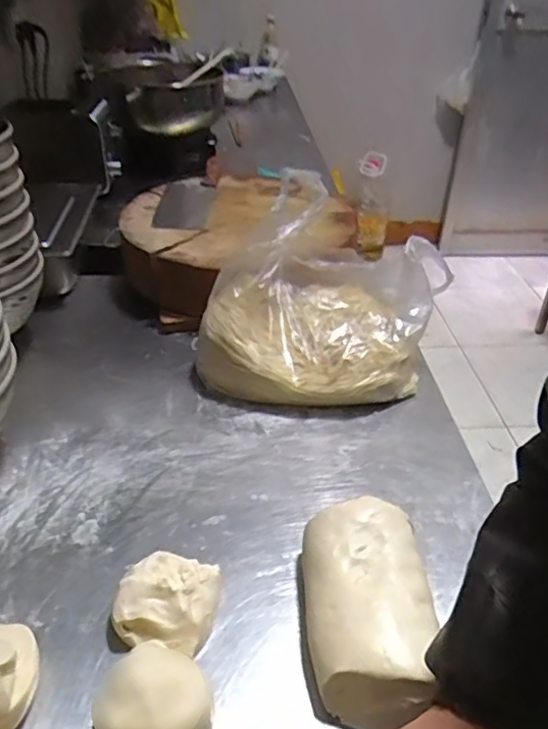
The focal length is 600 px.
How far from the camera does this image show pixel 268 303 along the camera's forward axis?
832 millimetres

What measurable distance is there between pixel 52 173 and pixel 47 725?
1229mm

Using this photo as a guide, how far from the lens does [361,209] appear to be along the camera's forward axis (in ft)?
9.431

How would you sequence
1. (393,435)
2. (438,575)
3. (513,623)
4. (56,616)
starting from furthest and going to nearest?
1. (393,435)
2. (438,575)
3. (56,616)
4. (513,623)

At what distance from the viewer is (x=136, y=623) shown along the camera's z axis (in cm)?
51.1

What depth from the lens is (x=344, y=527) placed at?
0.562 m

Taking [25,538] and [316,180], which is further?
[316,180]

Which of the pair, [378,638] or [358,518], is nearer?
[378,638]

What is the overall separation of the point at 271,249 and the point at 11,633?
1.824 ft

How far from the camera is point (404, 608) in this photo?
0.497 meters

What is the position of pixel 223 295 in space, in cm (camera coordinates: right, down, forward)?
(-6.9, -9.4, 83.6)

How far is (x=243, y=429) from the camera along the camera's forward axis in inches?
30.53

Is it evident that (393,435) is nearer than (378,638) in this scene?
No

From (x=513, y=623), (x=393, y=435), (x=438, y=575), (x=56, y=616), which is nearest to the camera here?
(x=513, y=623)

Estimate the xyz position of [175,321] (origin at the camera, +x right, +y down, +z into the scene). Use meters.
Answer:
(-0.157, -0.067, 0.964)

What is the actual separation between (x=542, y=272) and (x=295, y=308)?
2.186 metres

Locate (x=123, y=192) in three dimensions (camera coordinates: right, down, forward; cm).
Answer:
(-38.1, -43.4, 156.3)

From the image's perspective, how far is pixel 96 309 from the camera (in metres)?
1.027

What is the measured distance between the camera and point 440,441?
2.517 ft

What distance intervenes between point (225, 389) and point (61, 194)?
57.9 cm

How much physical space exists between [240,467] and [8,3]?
128.2 cm

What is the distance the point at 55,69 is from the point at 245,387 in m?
1.634

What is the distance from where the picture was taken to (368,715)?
1.496 feet
